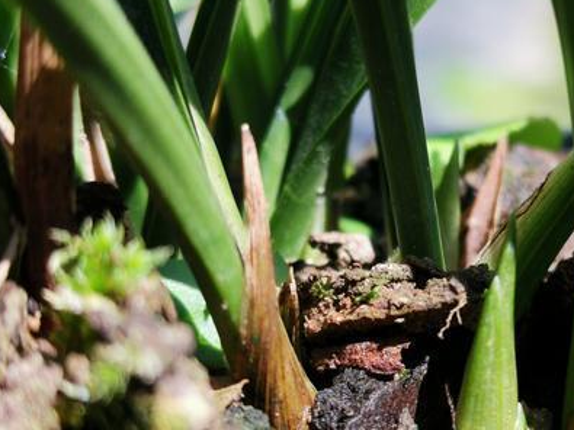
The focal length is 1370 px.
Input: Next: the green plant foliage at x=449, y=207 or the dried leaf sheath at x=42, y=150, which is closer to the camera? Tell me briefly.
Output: The dried leaf sheath is closest.
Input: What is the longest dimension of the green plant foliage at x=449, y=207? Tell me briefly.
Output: Approximately 3.4 cm.
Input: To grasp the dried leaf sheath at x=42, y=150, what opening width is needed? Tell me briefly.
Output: It's about 1.1 cm across.
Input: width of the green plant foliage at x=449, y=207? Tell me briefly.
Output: It's about 0.7 cm across.
